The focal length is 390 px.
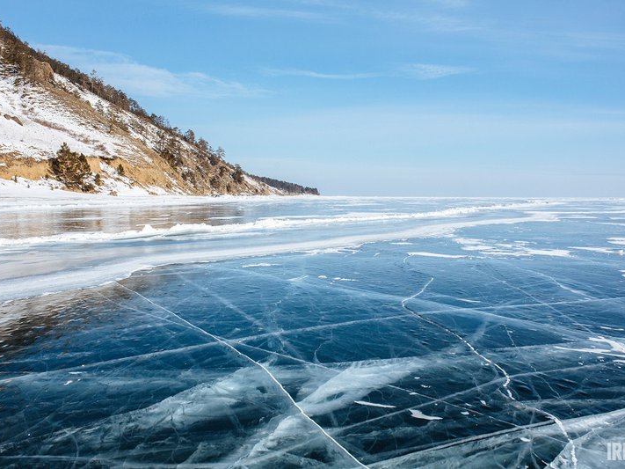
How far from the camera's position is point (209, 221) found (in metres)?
18.7

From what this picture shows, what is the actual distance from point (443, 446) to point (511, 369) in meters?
1.51

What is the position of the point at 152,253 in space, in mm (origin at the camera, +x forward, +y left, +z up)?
(9610, 3916, -474)

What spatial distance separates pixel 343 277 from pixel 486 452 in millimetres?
5048

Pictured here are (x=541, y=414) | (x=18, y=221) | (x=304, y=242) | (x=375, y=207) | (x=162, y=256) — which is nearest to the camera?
(x=541, y=414)

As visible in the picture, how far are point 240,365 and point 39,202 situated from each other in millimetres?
32209

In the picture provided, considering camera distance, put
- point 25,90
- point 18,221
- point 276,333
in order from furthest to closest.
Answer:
point 25,90 > point 18,221 > point 276,333

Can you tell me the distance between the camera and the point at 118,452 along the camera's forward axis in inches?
94.9

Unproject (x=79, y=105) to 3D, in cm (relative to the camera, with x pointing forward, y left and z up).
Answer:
(6646, 3947, 2188)

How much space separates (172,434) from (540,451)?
2.38 meters

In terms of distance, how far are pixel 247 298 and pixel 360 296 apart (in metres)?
1.75

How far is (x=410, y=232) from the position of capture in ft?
51.8

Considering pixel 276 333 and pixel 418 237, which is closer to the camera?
pixel 276 333

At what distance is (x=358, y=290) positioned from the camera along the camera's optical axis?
6512mm

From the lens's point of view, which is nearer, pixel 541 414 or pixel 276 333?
pixel 541 414

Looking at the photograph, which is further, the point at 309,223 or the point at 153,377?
the point at 309,223

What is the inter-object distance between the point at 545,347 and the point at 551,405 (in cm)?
135

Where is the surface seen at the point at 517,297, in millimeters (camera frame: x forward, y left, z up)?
(6218, -3223, -997)

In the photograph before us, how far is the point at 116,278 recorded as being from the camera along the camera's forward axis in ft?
23.2

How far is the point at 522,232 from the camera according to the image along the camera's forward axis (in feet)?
53.8

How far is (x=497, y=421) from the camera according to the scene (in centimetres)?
282

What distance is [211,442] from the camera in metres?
2.54

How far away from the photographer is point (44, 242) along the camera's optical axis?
1078 centimetres
